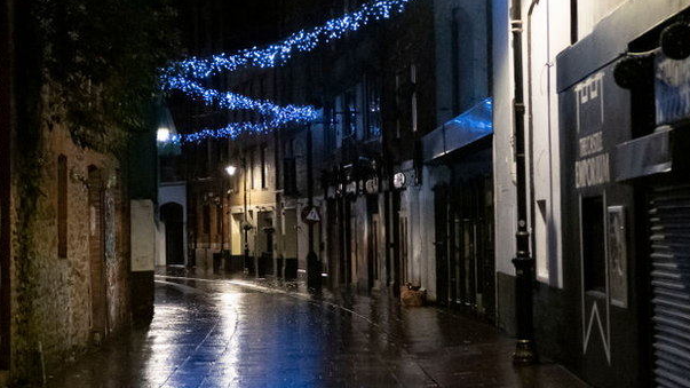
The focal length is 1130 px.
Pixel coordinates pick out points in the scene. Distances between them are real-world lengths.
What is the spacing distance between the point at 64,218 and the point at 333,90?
2330cm

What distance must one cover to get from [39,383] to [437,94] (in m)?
14.7

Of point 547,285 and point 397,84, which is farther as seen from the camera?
point 397,84

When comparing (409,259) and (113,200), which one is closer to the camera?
(113,200)

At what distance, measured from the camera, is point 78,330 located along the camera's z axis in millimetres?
15934

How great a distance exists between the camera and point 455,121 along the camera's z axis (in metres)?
22.2

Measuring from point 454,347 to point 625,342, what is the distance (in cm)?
595

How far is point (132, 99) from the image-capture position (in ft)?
47.8

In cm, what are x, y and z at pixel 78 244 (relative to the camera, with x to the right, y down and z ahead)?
(-385, 73, 1619)

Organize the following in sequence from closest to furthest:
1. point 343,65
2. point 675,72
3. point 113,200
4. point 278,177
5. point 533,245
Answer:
point 675,72 → point 533,245 → point 113,200 → point 343,65 → point 278,177

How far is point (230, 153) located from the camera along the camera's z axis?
56158 mm

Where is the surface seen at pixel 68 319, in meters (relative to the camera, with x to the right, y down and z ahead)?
(-3.75, 1.71, 15.18)

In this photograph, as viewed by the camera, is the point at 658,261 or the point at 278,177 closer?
the point at 658,261

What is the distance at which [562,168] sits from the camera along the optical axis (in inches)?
542

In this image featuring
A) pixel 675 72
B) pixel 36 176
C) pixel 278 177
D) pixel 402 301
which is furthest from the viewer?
pixel 278 177

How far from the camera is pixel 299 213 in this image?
1733 inches

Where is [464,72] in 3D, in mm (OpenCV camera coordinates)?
(2563, -2621, 24657)

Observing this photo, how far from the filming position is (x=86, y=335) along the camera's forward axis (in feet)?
54.5

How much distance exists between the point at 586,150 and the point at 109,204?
975 cm

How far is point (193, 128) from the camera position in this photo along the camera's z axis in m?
61.3

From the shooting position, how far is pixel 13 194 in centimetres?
1232

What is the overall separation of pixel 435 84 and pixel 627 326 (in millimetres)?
15310

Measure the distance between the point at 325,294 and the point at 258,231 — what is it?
18.8 metres
